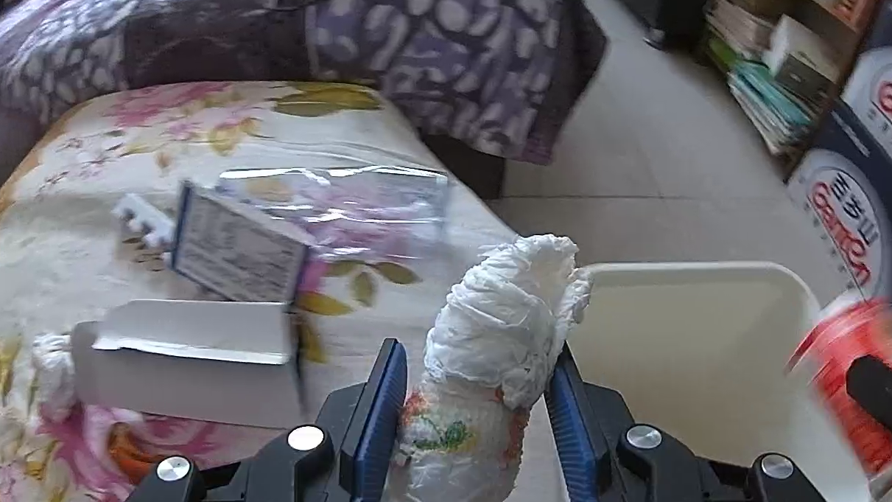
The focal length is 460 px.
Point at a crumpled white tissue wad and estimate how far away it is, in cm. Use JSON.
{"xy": [496, 364], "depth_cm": 9.8}
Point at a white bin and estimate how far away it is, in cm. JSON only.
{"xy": [703, 283], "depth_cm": 29.6}
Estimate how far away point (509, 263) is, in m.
0.110
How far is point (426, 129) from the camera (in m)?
0.506
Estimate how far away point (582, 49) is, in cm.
51.2
